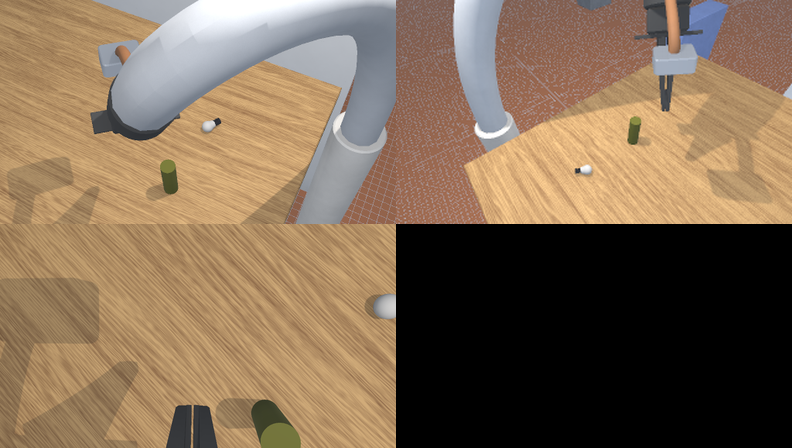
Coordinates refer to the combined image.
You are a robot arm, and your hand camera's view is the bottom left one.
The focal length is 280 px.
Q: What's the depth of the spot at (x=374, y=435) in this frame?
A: 223 mm
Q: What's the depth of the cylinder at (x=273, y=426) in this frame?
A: 165 mm
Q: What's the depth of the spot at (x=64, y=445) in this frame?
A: 252 mm
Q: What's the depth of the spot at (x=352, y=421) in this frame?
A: 226 mm
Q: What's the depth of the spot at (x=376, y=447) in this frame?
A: 223 mm
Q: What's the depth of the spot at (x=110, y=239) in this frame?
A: 254 mm
